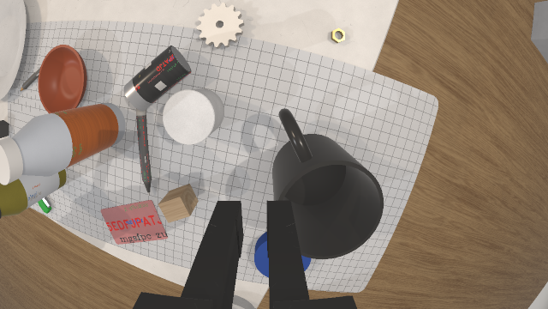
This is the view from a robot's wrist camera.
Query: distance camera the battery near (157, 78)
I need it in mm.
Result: ~202 millimetres
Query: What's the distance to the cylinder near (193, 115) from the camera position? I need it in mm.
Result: ~196 millimetres
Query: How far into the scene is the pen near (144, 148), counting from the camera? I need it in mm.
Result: ~241 millimetres
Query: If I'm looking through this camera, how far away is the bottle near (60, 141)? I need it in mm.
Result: ~143 millimetres
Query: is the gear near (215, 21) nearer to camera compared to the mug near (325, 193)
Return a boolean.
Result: true
